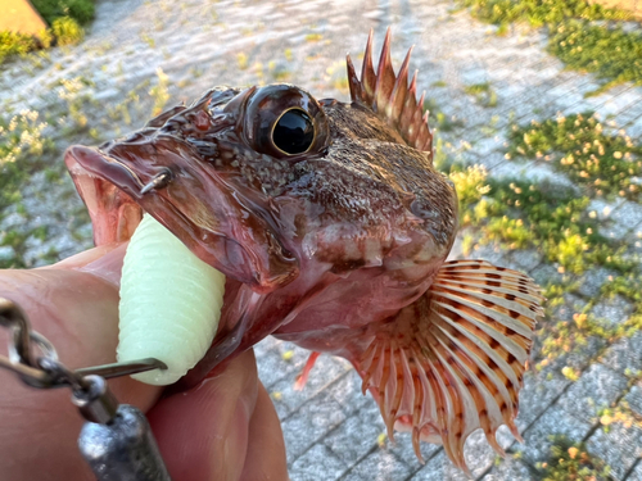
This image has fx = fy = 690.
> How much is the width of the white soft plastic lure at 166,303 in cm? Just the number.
1.5
